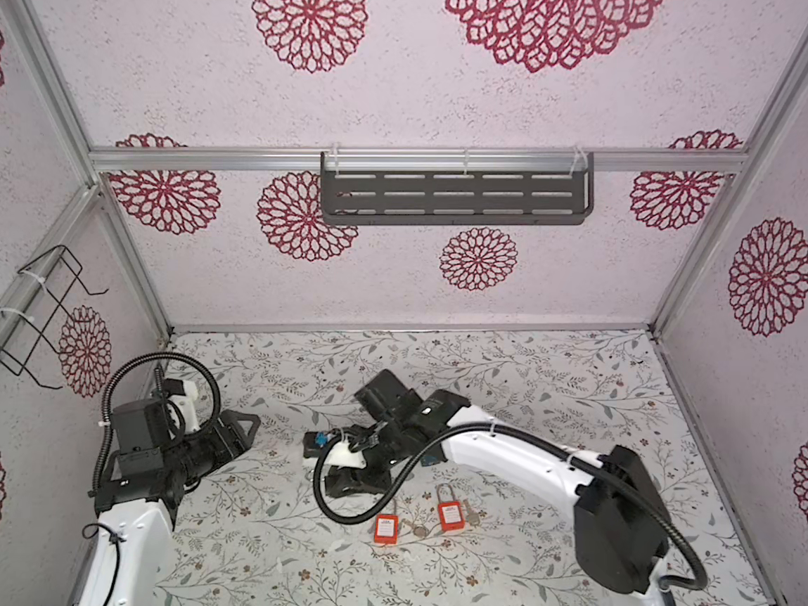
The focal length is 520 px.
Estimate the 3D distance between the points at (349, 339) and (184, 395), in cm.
52.0
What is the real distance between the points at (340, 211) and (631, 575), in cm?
81.9
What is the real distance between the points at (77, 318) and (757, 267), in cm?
124.7
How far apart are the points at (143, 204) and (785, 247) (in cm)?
117.5
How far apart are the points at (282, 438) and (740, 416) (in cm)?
89.5
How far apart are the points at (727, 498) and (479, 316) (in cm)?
63.8
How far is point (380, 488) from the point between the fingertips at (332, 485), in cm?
11.0
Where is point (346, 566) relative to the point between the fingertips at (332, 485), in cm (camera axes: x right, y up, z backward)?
1.8, -14.8, -5.2
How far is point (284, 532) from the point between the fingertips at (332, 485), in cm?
16.4
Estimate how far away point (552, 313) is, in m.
1.267
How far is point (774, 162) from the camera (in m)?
0.921
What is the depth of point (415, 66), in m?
0.836
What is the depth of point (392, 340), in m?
1.216
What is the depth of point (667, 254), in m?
1.136
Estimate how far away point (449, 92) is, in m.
0.870
